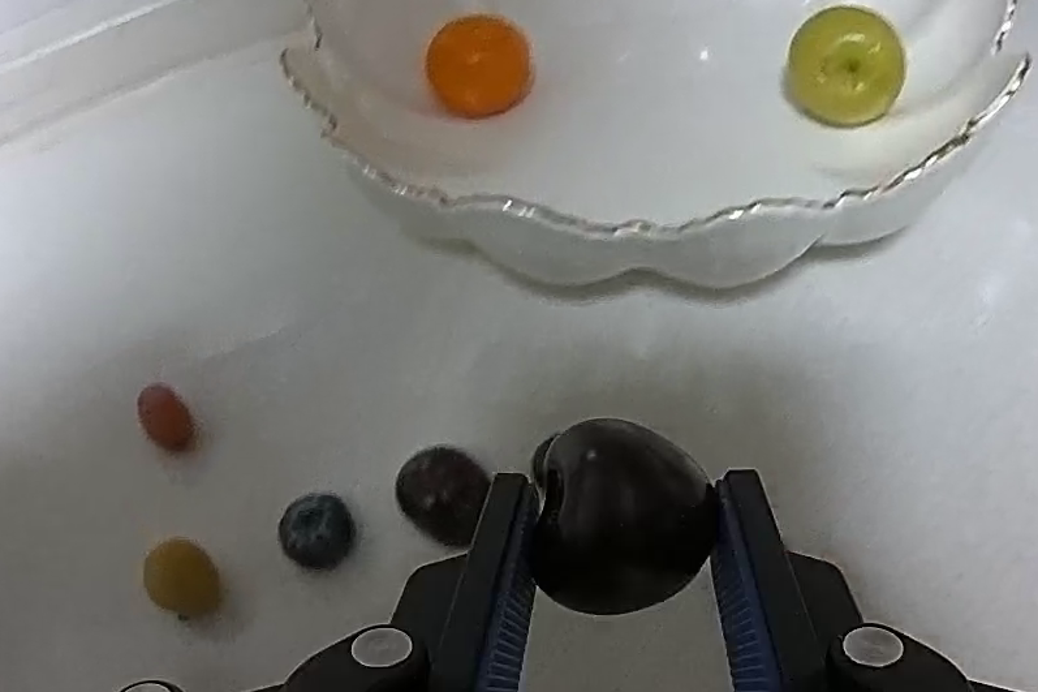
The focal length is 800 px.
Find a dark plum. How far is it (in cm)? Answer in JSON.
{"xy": [619, 514], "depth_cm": 10.4}
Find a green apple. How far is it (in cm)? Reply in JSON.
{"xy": [844, 61], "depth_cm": 29.2}
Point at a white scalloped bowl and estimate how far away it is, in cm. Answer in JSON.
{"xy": [679, 231], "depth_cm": 20.0}
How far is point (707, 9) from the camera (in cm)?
37.9
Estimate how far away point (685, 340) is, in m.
0.256
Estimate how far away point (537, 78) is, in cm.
35.0
